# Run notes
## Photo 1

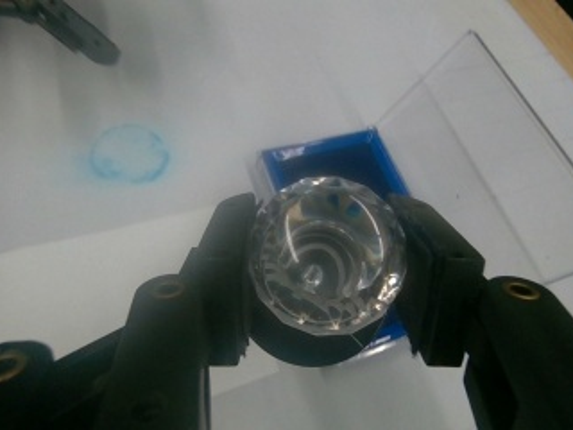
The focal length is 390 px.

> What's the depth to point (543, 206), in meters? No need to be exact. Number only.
0.20
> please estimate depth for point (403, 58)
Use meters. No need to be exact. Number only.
0.33
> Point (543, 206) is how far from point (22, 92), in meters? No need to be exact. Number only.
0.32
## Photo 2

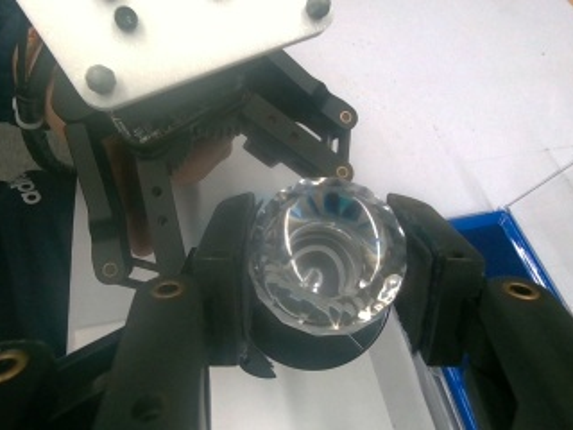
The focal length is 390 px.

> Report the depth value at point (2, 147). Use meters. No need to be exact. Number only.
1.04
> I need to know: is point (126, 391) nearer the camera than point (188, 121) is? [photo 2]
yep
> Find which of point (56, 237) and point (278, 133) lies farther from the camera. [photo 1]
point (278, 133)
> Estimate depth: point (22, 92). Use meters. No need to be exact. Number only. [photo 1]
0.26
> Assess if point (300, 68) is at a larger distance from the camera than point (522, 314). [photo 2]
yep
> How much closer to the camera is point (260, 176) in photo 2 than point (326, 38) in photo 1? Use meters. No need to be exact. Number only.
0.06
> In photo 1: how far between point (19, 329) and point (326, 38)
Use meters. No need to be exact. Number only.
0.30
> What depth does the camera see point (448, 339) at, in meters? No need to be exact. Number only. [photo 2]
0.08
